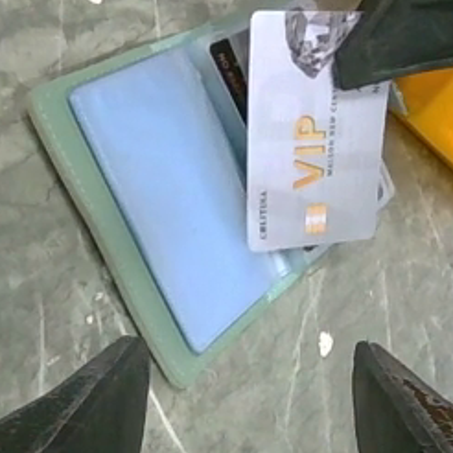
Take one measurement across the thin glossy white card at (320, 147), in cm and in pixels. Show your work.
True size ≈ 8.5 cm
Endpoints: (320, 11), (320, 243)
Size in the image = 243 − 11 = 232 px
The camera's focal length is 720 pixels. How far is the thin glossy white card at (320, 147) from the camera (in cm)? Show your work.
Distance from the camera = focal length × true size ÷ size in the image = 720 × 8.5 ÷ 232 = 26.4 cm
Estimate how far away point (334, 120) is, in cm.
26.2
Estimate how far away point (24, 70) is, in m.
0.219
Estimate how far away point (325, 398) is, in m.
0.294
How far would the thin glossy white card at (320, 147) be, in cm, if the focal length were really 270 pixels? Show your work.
Distance from the camera = focal length × true size ÷ size in the image = 270 × 8.5 ÷ 232 = 9.9 cm
